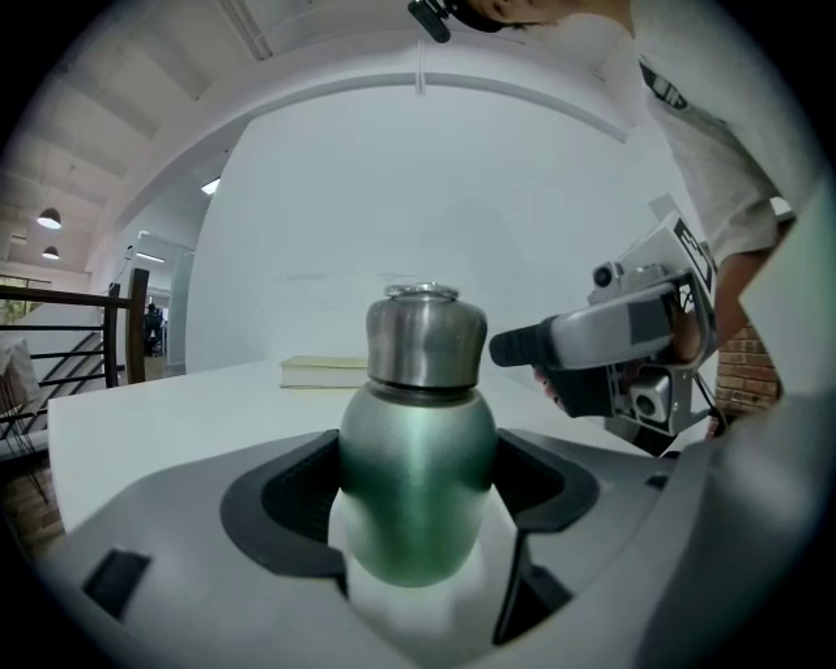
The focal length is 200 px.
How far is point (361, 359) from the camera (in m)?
0.516
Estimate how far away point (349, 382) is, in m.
0.392
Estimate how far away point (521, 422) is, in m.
0.270
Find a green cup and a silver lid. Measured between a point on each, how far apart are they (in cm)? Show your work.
Green cup: at (418, 484), depth ≈ 6.6 cm
Silver lid: at (425, 339), depth ≈ 7.5 cm
Gap in the image plane ≈ 5.6 cm
Depth gap = 7.5 - 6.6 = 0.9 cm
Straight-line distance = sqrt(gap in the image plane^2 + depth gap^2) = sqrt(5.6^2 + 0.9^2) = 5.7 cm
